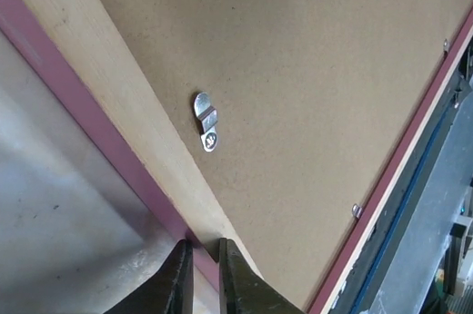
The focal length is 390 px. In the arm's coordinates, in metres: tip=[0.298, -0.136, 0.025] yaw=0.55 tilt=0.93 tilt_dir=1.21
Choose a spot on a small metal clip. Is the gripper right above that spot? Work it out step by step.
Small metal clip: pixel (206, 112)
Spot straight below the gripper: (205, 249)
Error right in the image ~ 0.011 m
Error up in the image ~ 0.050 m
Image right, in the arm's axes = (cos(yaw), sin(yaw)) = (cos(0.55), sin(0.55)) = (0.853, 0.523)
Image up, in the arm's axes = (-sin(yaw), cos(yaw)) = (-0.523, 0.853)
Move = error right * image right + error up * image up = 0.011 * (0.853, 0.523) + 0.050 * (-0.523, 0.853) = (-0.017, 0.048) m
Target = tip + move = (0.298, -0.136) + (-0.017, 0.048) = (0.281, -0.088) m
Length of the move = sqrt((-0.017)**2 + 0.048**2) = 0.051 m
Lined up (within 0.02 m)? 0.051 >= 0.02, so no
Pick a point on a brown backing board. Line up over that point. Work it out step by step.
Brown backing board: pixel (313, 55)
Spot straight below the gripper: (205, 249)
Error right in the image ~ 0.089 m
Error up in the image ~ 0.070 m
Image right, in the arm's axes = (cos(yaw), sin(yaw)) = (cos(0.55), sin(0.55)) = (0.853, 0.523)
Image up, in the arm's axes = (-sin(yaw), cos(yaw)) = (-0.523, 0.853)
Move = error right * image right + error up * image up = 0.089 * (0.853, 0.523) + 0.070 * (-0.523, 0.853) = (0.039, 0.106) m
Target = tip + move = (0.298, -0.136) + (0.039, 0.106) = (0.337, -0.030) m
Length of the move = sqrt(0.039**2 + 0.106**2) = 0.113 m
Lined up before the move (within 0.02 m)? 0.113 >= 0.02, so no
